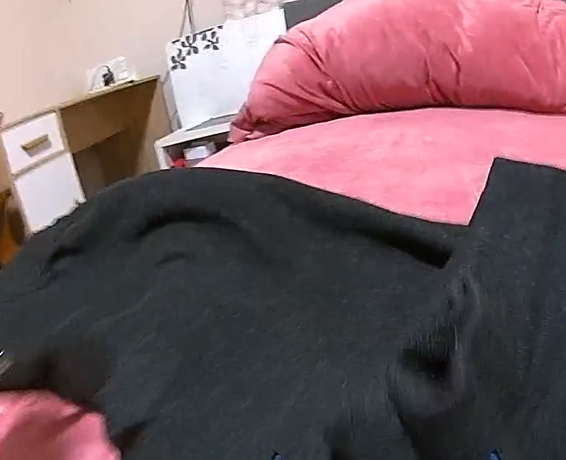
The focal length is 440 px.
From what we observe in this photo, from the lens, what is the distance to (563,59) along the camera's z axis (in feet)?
2.54

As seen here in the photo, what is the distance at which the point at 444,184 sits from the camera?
42.3 centimetres

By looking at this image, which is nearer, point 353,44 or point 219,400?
point 219,400

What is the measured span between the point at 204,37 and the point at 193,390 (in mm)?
1963

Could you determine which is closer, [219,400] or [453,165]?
[219,400]

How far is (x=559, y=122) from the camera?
2.253ft

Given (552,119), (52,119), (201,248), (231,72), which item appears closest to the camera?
(201,248)

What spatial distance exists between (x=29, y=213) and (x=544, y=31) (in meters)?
1.62

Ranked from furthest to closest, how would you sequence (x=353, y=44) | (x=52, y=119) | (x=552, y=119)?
(x=52, y=119) → (x=353, y=44) → (x=552, y=119)

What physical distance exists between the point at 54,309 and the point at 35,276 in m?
0.08

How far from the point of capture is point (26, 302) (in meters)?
0.30

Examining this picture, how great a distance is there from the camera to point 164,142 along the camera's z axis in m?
1.79

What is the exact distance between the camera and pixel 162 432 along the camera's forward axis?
0.456 feet

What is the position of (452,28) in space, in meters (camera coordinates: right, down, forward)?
(0.336, -0.466, 0.853)

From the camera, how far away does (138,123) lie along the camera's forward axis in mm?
2177

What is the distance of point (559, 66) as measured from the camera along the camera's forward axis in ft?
2.54

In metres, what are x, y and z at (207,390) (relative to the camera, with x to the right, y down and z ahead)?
(-0.030, 0.058, 0.155)

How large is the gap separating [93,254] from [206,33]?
176.7 cm

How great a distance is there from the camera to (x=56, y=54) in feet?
6.98

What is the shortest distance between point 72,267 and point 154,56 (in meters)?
1.99

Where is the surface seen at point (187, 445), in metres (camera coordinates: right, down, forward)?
(-0.035, 0.068, 0.132)

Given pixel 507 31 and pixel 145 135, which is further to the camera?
pixel 145 135

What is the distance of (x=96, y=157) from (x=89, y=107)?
500 millimetres
